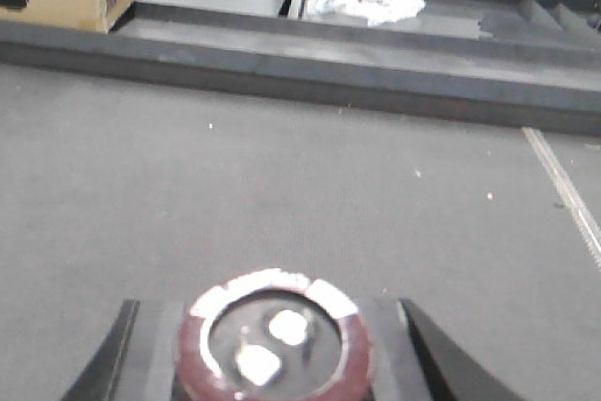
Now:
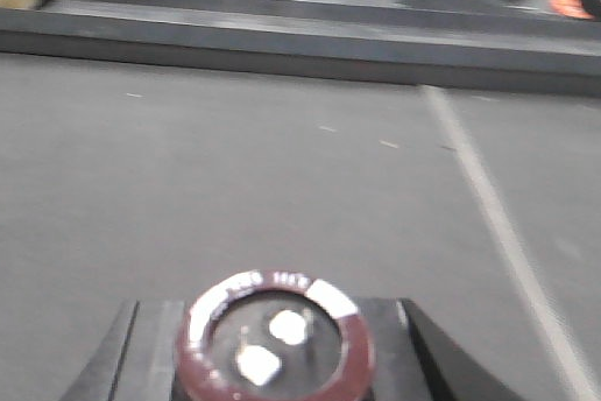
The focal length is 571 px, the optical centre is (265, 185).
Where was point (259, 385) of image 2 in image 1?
moved
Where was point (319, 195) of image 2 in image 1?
[413, 251]
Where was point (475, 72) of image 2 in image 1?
[582, 116]
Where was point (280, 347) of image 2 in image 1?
moved
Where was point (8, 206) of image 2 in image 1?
[81, 246]
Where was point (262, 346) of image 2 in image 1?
moved
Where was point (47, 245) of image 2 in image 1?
[120, 294]
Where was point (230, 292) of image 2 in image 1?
moved
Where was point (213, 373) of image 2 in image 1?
moved
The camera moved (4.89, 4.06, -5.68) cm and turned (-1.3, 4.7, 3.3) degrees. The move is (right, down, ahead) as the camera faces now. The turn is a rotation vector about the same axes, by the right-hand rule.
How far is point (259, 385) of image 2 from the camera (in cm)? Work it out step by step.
Match in image 1: it moved, so can't triangulate
Estimated depth ~ 8.7 cm
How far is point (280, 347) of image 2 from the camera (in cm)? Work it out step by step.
Match in image 1: it moved, so can't triangulate
Estimated depth ~ 9.2 cm
